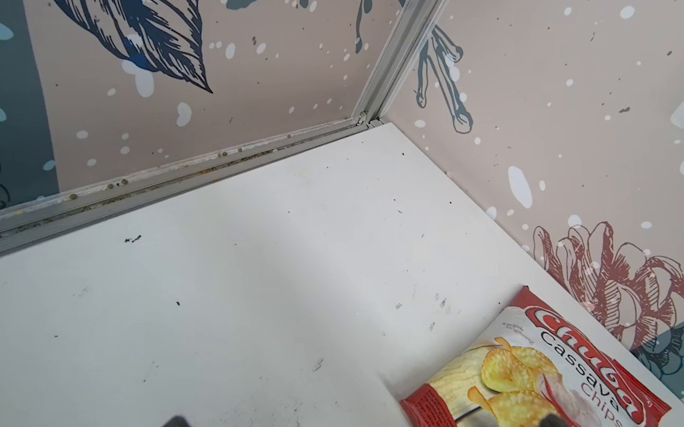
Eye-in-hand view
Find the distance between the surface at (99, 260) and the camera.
It's roughly 0.263 m from the lens.
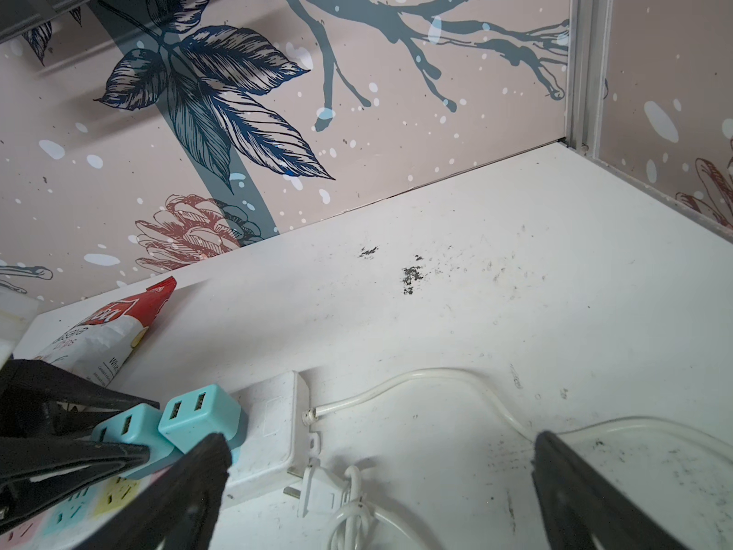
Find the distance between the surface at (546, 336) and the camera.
It's roughly 0.254 m from the lens.
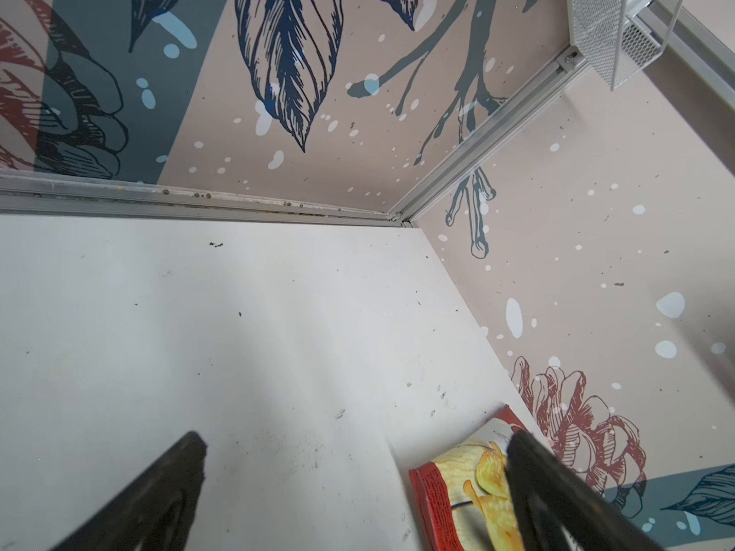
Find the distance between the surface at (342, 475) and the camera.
It's roughly 0.236 m from the lens.
